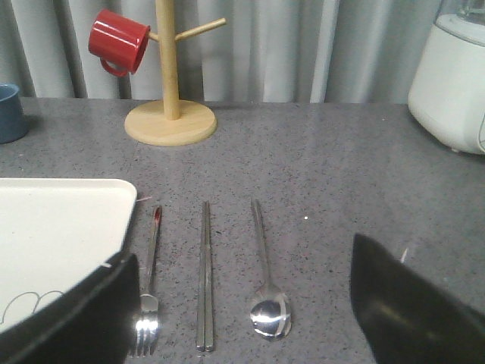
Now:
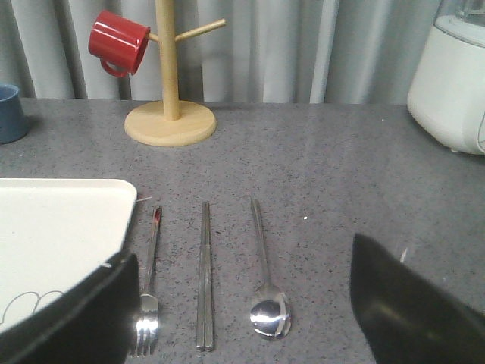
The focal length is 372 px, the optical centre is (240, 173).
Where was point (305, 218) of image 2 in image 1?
[306, 217]
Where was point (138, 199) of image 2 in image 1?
[138, 199]
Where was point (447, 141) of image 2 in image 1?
[448, 141]
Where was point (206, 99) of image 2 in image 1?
[206, 99]
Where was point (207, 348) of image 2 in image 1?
[207, 348]
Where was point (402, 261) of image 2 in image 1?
[403, 261]
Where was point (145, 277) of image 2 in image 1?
[145, 277]
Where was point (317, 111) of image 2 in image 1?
[317, 110]
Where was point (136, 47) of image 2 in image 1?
[136, 46]
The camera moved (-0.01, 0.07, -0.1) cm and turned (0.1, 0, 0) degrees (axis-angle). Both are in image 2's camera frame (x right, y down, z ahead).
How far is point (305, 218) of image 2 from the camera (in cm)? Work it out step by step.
In image 1: (306, 217)
Lens distortion: small
With the camera's turn undone = (306, 217) rotated by (-0.1, 0, 0) degrees = (306, 218)
Parallax in x = 306 − 305 = 1 px, too small to triangulate
Estimated depth ≈ 44.3 cm
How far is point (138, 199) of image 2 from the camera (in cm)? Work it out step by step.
In image 1: (138, 199)
Lens distortion: small
With the camera's turn undone = (138, 199) rotated by (-0.1, 0, 0) degrees = (138, 200)
Parallax in y = 200 − 199 = 1 px, too small to triangulate
Estimated depth ≈ 45.7 cm
